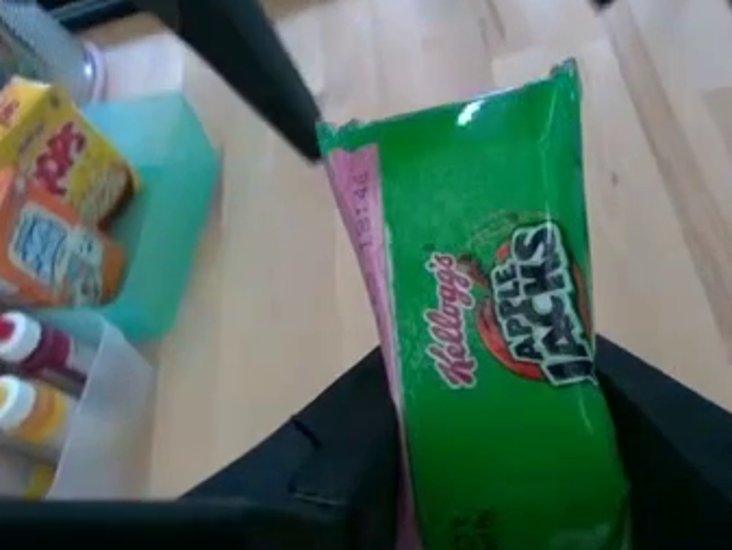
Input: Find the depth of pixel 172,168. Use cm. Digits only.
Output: 53.7
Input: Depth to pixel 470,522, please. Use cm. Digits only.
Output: 8.0
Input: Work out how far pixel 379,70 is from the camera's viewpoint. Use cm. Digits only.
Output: 59.6
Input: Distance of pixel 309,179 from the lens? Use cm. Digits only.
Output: 56.4
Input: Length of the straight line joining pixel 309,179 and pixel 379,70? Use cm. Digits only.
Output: 11.8
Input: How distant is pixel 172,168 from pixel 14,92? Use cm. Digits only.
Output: 12.2
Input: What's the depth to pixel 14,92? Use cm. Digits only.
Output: 52.2
